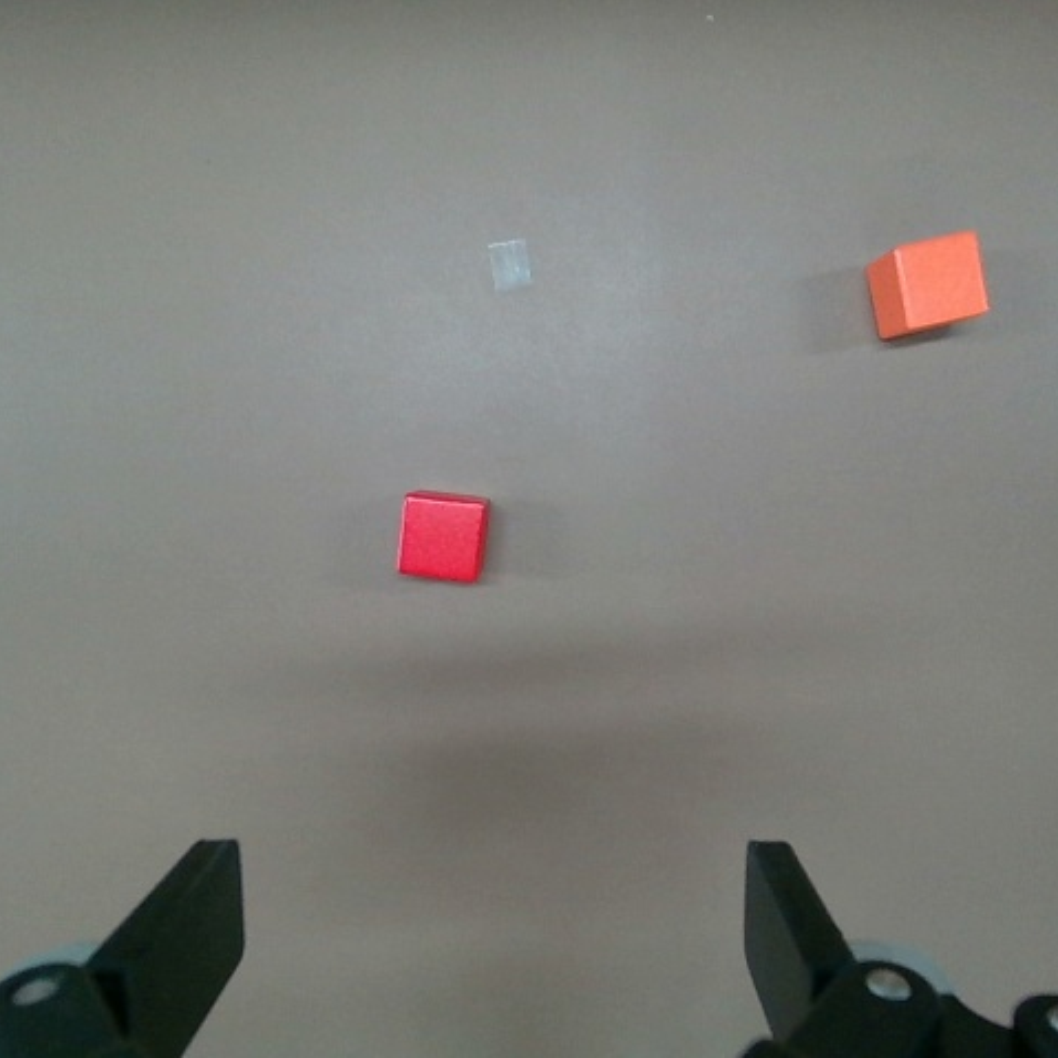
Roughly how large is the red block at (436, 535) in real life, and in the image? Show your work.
Physical size ≈ 5.1 cm
Edge pixels: (400, 531), (483, 541)
Size in pixels = √((483 − 400)² + (541 − 531)²) = 84 px
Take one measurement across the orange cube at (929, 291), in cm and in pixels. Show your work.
Physical size ≈ 5.1 cm
Edge pixels: (917, 241), (937, 325)
Size in pixels = √((937 − 917)² + (325 − 241)²) = 86 px
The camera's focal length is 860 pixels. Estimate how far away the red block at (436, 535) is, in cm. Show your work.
Depth = focal length × physical size / size in pixels = 860 × 5.1 / 84 = 52.2 cm
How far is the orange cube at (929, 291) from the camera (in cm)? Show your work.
Depth = focal length × physical size / size in pixels = 860 × 5.1 / 86 = 51.0 cm
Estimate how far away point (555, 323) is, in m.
0.555
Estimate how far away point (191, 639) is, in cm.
57.8
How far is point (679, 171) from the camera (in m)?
0.545
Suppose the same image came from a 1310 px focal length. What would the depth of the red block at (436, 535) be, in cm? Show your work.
Depth = focal length × physical size / size in pixels = 1310 × 5.1 / 84 = 79.5 cm
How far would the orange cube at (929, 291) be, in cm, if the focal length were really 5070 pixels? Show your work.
Depth = focal length × physical size / size in pixels = 5070 × 5.1 / 86 = 300.7 cm
